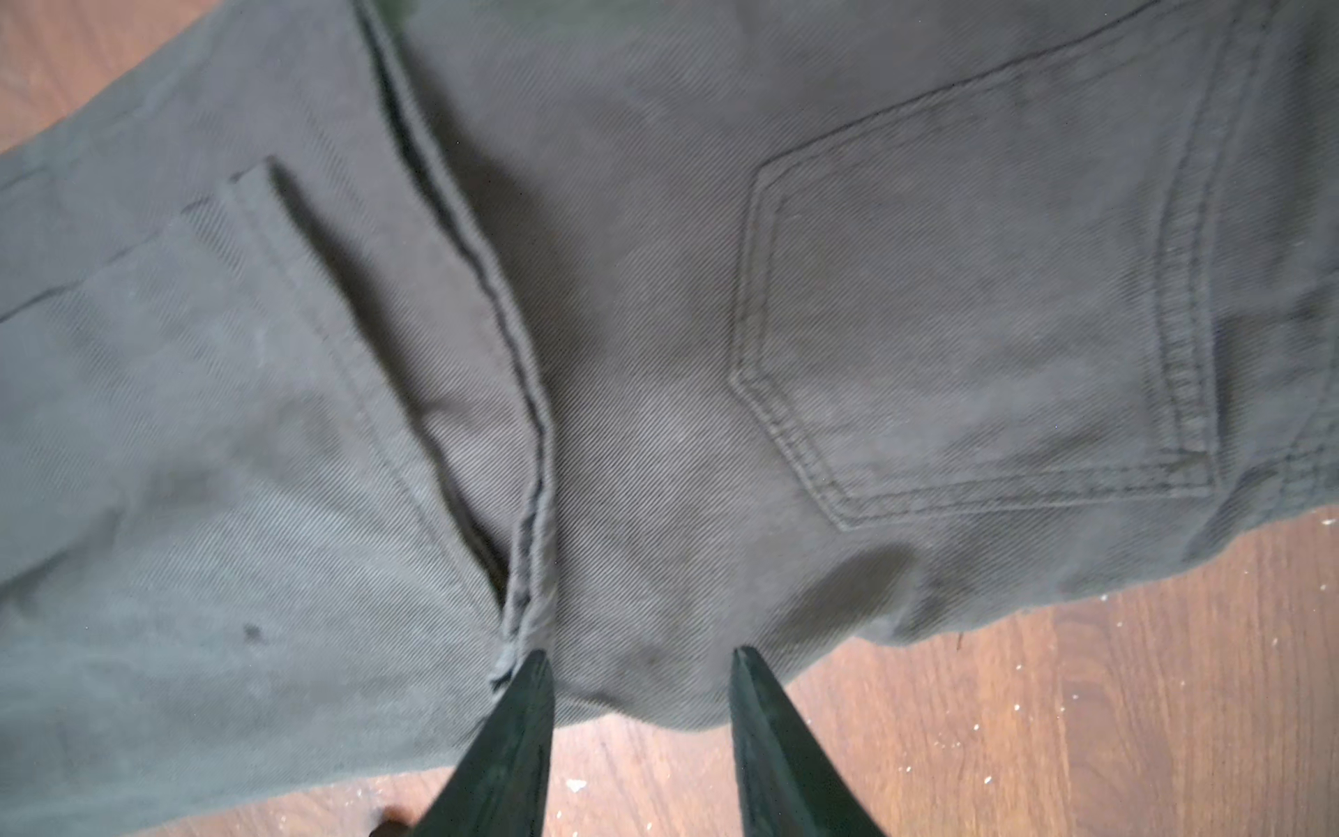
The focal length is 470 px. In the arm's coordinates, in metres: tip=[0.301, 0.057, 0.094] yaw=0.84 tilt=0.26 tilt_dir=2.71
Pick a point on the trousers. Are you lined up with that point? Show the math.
Trousers: at (871, 291)
Spot straight below the gripper: (674, 525)
Error right in the image ≈ 0.059 m
Error up in the image ≈ 0.073 m
Image right, in the arm's axes = (cos(yaw), sin(yaw)) = (cos(0.84), sin(0.84)) = (0.667, 0.745)
Image up, in the arm's axes = (-sin(yaw), cos(yaw)) = (-0.745, 0.667)
Move = error right × image right + error up × image up = 0.059 × (0.667, 0.745) + 0.073 × (-0.745, 0.667) = (-0.015, 0.093) m
Target = tip + move = (0.301, 0.057) + (-0.015, 0.093) = (0.286, 0.150) m
Length of the move = √((-0.015)² + 0.093²) = 0.094 m
Lined up (within 0.02 m)? 0.094 ≥ 0.02, so no
